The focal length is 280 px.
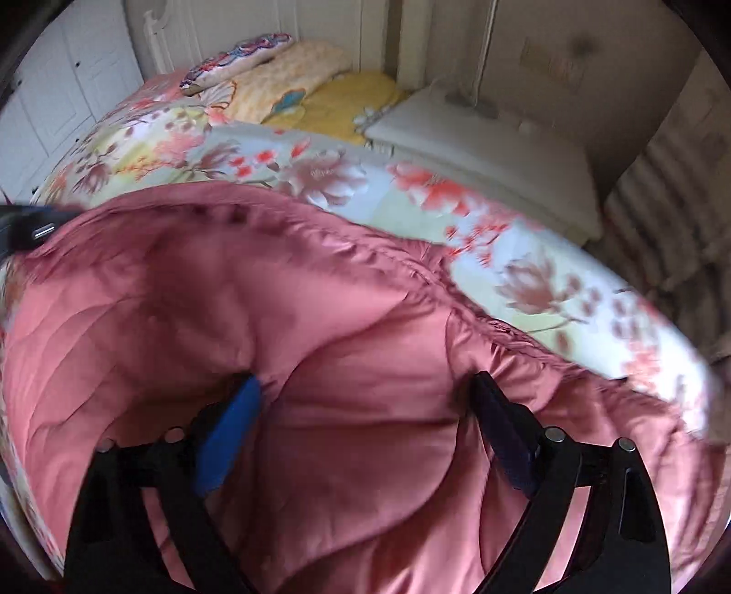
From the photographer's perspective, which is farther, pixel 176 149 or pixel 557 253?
pixel 176 149

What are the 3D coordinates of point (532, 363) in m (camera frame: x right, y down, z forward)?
(0.091, 0.034, 0.134)

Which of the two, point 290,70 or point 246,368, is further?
point 290,70

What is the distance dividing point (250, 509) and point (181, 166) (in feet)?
1.08

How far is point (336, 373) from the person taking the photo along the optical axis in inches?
4.74

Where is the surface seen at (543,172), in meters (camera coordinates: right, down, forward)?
(0.376, -0.276, 0.467)

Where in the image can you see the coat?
(229, 293)

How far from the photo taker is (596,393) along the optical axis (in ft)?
0.39

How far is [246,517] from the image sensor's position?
0.265 feet

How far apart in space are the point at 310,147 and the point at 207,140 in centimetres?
14.7

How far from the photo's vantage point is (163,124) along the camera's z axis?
0.824 feet

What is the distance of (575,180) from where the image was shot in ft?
1.54

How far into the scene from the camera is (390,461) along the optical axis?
0.10 meters

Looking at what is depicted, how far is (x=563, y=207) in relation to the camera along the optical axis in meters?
0.43

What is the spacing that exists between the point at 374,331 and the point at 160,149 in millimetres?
363

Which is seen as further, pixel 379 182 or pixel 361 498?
pixel 379 182

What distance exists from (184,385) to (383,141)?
0.58 meters

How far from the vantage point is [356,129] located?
0.54m
